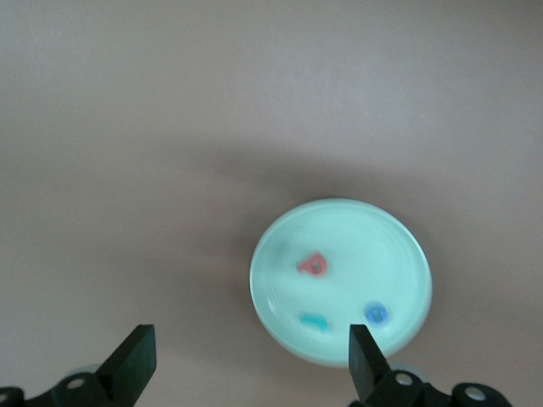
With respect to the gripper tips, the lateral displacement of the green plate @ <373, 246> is 12.2 cm to the right.
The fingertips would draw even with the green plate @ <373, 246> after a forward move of 20.8 cm.
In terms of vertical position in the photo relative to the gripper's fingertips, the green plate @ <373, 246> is further up.
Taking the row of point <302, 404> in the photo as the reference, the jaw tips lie above it.
